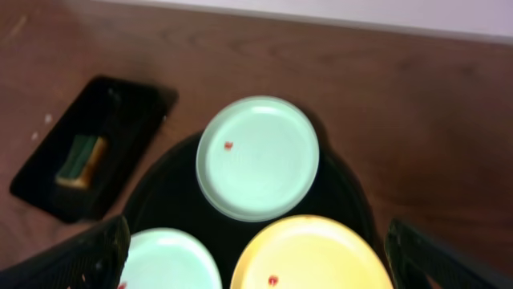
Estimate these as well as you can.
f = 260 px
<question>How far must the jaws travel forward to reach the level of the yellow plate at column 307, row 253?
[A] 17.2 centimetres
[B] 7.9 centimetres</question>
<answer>A</answer>
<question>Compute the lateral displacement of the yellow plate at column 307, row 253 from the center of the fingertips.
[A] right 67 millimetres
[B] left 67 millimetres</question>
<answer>A</answer>
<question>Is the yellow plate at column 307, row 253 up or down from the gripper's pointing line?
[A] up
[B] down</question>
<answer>B</answer>
